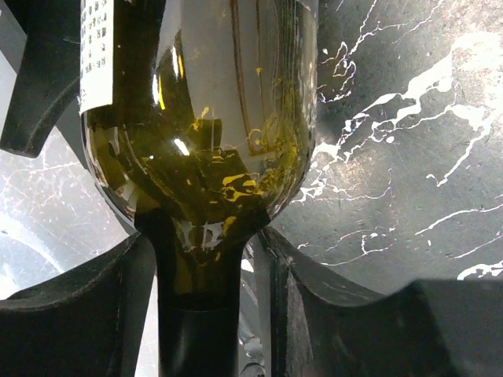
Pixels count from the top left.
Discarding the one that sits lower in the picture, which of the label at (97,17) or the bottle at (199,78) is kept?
The label.
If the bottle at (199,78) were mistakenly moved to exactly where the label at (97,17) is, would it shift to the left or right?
Left.
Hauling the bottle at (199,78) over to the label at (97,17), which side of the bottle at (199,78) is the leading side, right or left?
Left.
